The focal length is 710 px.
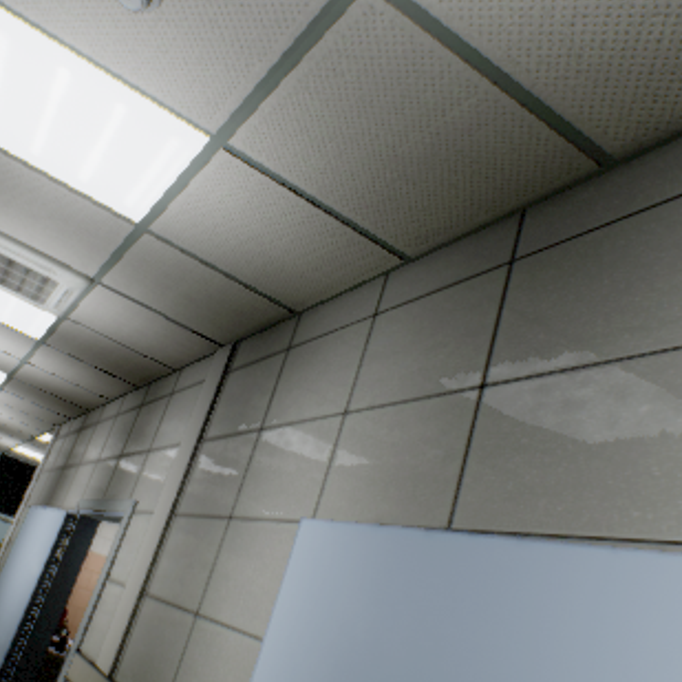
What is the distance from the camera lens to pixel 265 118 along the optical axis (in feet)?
8.36

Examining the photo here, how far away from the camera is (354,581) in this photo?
2122 mm

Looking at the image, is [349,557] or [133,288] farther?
[133,288]

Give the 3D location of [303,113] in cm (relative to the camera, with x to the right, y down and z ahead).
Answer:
(-14, -79, 248)

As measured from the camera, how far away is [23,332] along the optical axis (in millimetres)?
5896

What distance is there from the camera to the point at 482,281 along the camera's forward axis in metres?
2.68

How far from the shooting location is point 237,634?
293cm

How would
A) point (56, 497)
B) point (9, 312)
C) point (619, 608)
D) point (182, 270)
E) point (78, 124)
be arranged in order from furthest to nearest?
point (56, 497), point (9, 312), point (182, 270), point (78, 124), point (619, 608)

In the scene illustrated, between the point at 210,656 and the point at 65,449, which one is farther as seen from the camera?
the point at 65,449

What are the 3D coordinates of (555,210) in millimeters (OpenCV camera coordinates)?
(707, -437, 2520)

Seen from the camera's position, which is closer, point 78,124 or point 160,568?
point 78,124

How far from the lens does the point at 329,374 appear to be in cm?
335

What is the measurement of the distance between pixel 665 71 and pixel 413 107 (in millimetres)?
700

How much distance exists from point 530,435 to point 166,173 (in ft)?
6.22

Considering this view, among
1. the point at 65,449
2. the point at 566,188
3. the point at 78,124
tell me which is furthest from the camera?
the point at 65,449

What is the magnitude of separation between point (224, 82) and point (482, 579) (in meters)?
1.79

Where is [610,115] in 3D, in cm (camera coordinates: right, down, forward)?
(76, -64, 217)

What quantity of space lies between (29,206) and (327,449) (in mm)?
2128

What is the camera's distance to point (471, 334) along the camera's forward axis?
8.46 feet

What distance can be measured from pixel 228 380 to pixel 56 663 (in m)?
3.68

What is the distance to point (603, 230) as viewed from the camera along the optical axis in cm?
227

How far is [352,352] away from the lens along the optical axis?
327 cm

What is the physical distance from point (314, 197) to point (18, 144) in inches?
56.5
